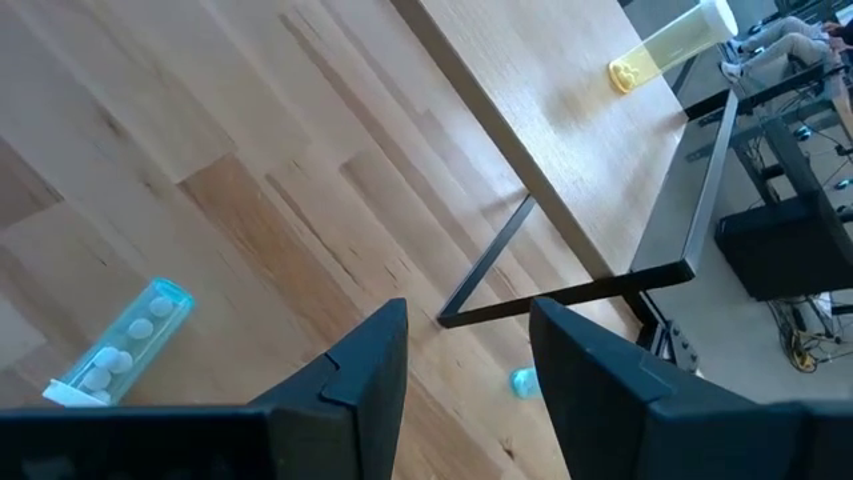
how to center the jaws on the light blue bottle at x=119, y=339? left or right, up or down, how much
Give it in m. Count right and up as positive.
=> (-0.157, -0.056)
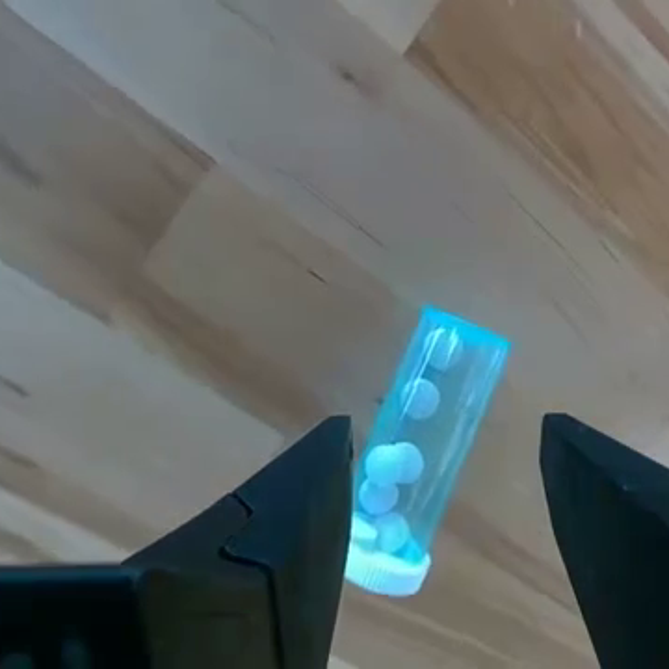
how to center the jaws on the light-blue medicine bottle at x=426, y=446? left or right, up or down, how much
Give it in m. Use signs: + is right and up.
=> (-0.005, -0.021)
